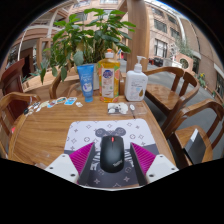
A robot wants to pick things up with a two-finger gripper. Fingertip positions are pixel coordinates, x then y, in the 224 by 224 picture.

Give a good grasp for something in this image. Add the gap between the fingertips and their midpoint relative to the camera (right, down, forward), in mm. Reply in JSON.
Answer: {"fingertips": [[95, 152], [128, 152]], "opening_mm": 79, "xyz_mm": [0, 99, 194]}

